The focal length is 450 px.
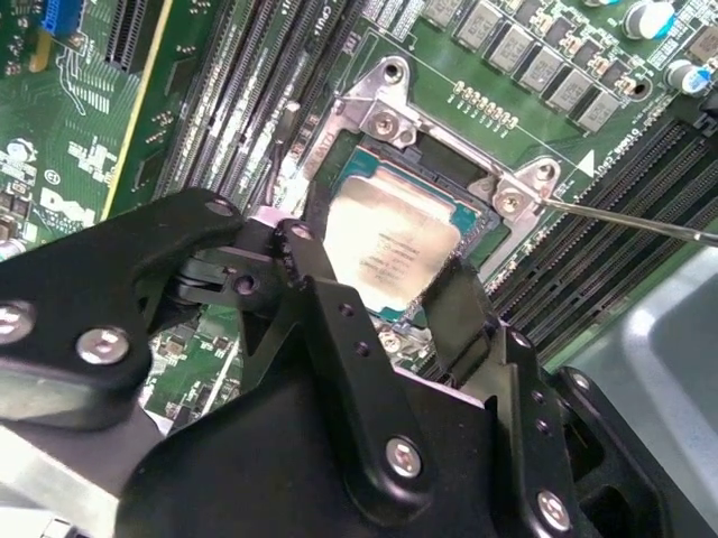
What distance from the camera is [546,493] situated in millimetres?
69

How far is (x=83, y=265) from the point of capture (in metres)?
0.07

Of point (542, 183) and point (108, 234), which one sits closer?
point (108, 234)

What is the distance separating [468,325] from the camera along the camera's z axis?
0.13m

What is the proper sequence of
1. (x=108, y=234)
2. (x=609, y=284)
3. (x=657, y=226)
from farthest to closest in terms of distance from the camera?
(x=609, y=284) > (x=657, y=226) > (x=108, y=234)

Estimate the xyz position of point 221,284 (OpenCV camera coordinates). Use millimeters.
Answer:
(-31, 4, 102)

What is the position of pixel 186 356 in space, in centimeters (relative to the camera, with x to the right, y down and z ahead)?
(-7.5, 4.0, 19.5)

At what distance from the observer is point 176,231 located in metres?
0.09

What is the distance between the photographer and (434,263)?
0.483ft

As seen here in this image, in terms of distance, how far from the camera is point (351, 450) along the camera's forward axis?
0.06m

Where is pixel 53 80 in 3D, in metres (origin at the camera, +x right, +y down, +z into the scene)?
(-0.093, -0.057, 0.134)

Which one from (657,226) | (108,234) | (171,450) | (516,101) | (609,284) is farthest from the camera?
(609,284)

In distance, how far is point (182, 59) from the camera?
11.3 centimetres

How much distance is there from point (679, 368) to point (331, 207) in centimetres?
12.4

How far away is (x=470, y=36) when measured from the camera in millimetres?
116

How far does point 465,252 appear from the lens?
0.15 meters

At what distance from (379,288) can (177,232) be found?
0.259ft

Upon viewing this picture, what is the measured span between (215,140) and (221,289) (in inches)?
2.34

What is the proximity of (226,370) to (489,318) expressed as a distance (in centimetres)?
12.5

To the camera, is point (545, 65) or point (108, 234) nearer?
point (108, 234)

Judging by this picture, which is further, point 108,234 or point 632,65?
point 632,65

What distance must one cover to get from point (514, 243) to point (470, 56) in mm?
63
